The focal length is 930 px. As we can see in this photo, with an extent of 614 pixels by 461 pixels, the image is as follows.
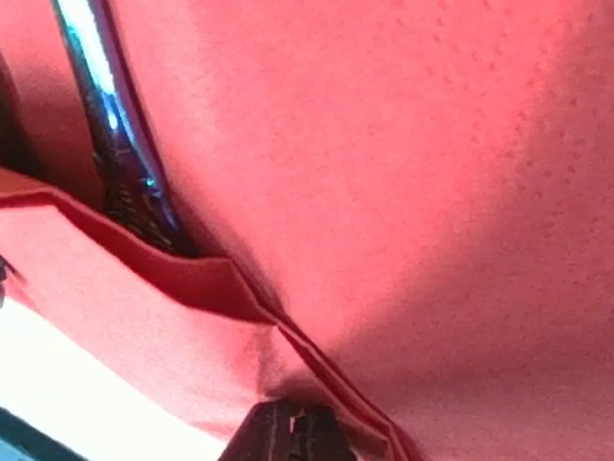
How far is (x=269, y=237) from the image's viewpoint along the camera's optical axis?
0.114m

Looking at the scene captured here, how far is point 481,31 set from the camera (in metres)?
0.073

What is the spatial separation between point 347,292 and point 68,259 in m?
0.047

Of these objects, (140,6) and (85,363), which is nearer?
(140,6)

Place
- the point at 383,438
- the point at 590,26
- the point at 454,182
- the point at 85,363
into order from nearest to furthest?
the point at 590,26, the point at 454,182, the point at 383,438, the point at 85,363

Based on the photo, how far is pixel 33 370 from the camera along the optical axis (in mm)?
230

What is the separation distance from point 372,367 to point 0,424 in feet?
0.766

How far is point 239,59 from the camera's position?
92 millimetres

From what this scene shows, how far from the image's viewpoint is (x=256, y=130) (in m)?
0.099

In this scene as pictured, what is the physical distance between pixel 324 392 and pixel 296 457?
0.016 metres

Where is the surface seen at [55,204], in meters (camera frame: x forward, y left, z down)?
(0.127, 0.034, -0.003)

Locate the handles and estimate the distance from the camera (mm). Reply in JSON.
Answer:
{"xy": [71, 6], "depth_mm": 97}

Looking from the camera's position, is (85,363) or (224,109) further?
(85,363)

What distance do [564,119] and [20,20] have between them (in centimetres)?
6.4

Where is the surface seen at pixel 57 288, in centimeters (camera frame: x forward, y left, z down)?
(15.0, 4.1, 1.0)

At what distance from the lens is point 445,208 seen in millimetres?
91

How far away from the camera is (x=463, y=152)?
3.30 inches

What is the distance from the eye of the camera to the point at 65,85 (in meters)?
0.113
